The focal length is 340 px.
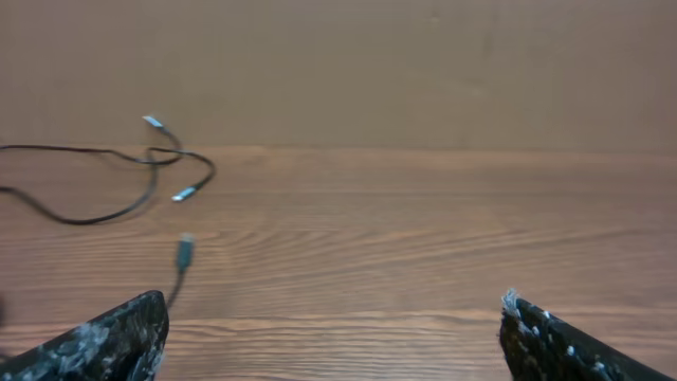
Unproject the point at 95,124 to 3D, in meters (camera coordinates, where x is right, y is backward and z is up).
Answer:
(-0.412, -0.575, 0.114)

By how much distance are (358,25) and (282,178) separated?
0.870 feet

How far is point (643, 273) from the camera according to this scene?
372 mm

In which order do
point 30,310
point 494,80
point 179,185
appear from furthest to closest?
point 494,80 > point 179,185 > point 30,310

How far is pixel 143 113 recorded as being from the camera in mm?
573

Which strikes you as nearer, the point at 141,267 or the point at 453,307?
the point at 453,307

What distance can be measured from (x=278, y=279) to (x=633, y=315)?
1.105 ft

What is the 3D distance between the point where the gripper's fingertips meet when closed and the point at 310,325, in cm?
21.3

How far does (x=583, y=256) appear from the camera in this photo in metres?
0.39

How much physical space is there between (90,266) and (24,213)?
0.16 meters

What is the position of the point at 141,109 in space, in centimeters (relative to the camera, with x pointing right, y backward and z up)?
(-33.1, -56.9, 13.7)

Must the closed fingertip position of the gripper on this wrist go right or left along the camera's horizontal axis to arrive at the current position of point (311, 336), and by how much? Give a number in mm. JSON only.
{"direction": "left", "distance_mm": 22}

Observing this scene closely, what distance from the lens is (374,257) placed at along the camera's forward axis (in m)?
0.37

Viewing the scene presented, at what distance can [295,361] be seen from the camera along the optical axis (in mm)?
262

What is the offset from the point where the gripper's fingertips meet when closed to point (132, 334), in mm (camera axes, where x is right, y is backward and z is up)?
(-47, 16, 0)

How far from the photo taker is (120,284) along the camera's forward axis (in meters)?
0.32

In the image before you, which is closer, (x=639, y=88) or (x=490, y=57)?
(x=490, y=57)

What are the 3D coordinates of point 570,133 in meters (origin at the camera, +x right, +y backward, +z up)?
(0.448, -0.660, 0.112)

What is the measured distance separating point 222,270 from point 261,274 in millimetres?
40

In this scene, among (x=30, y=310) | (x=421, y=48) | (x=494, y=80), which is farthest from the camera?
(x=494, y=80)

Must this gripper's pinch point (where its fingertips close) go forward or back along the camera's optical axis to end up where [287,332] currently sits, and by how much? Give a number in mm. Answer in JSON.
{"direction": "forward", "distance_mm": 189}

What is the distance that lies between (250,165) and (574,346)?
1.706ft

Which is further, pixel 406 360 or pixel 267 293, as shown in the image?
pixel 267 293

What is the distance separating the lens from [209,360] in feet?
0.85

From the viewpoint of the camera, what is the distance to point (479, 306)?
1.047 feet

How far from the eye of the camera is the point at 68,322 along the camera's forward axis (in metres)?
0.28

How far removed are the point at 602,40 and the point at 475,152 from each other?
275 millimetres
